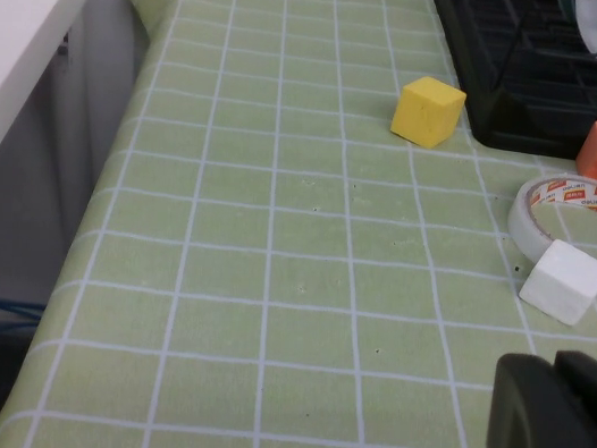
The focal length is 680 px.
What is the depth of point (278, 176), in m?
0.47
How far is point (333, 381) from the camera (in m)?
0.34
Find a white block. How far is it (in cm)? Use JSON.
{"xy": [563, 284], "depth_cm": 37.7}
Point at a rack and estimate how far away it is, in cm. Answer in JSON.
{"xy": [538, 90], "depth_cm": 58.3}
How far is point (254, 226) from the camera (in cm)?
42.0
